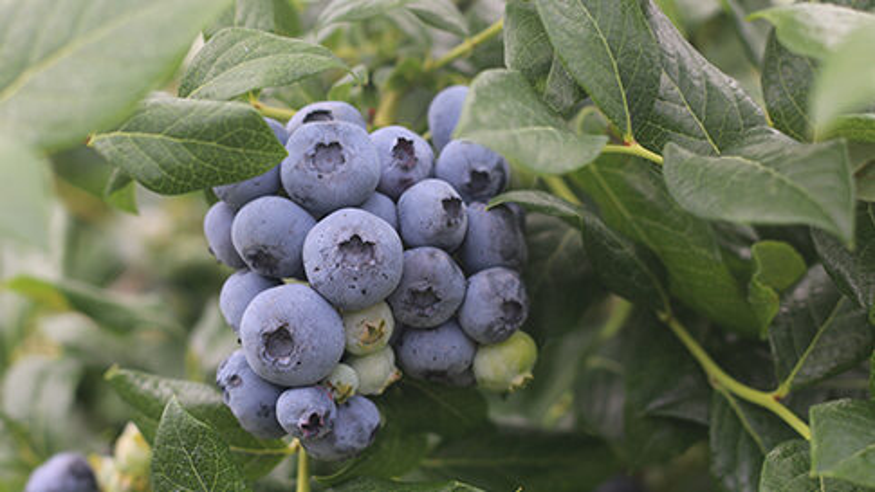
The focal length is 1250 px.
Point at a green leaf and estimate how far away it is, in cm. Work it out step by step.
Pixel: (192, 145)
Edges: (96, 146), (278, 143)
Span in the image = √((278 - 96)² + (146 - 143)²) = 182 px
Physical span ≈ 3.1 cm
Distance from the camera = focal length · physical span / span in the image = 1250 · 3.1 / 182 = 21.3 cm
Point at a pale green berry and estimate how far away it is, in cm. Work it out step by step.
Pixel: (506, 363)
Edges: (477, 382), (534, 345)
Span in the image = √((534 - 477)² + (382 - 345)²) = 68 px
Physical span ≈ 1.3 cm
Distance from the camera = focal length · physical span / span in the image = 1250 · 1.3 / 68 = 23.9 cm
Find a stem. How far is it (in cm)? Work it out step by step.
Pixel: (733, 382)
Edges: (661, 318), (810, 438)
Span in the image = √((810 - 661)² + (438 - 318)²) = 191 px
Physical span ≈ 3.9 cm
Distance from the camera = focal length · physical span / span in the image = 1250 · 3.9 / 191 = 25.5 cm
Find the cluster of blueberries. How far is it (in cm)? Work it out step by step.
Pixel: (367, 274)
Edges: (255, 433), (464, 87)
Span in the image = √((464 - 255)² + (433 - 87)²) = 404 px
Physical span ≈ 7.1 cm
Distance from the camera = focal length · physical span / span in the image = 1250 · 7.1 / 404 = 22.0 cm
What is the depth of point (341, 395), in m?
0.22
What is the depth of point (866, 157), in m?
0.21
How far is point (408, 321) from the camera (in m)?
0.22
